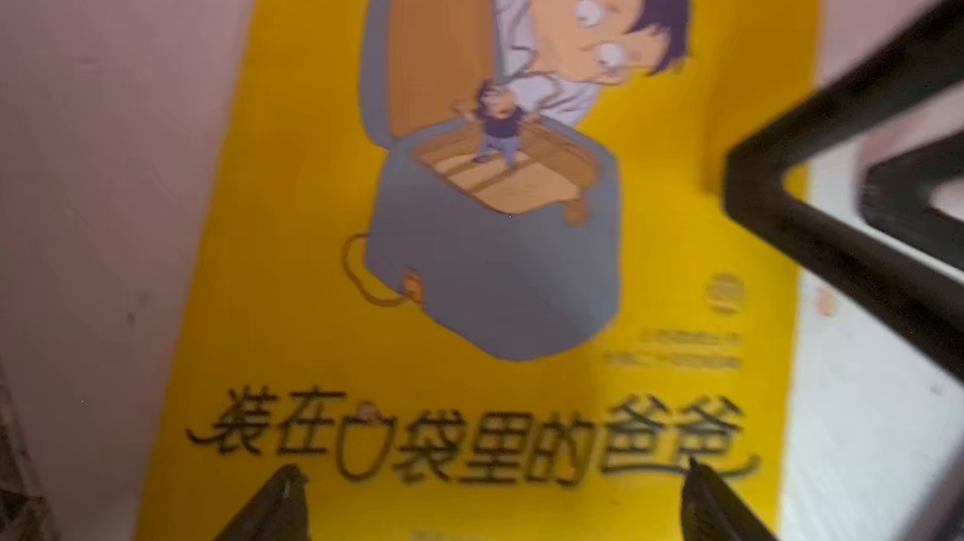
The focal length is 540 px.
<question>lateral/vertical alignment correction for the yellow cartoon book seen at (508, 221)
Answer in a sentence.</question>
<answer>Adjust 0.5 centimetres to the right and 2.0 centimetres up.</answer>
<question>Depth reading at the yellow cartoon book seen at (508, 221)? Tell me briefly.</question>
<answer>Roughly 13.9 centimetres from the viewpoint.</answer>
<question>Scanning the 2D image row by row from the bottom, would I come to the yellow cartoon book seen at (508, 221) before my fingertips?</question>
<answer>No.</answer>
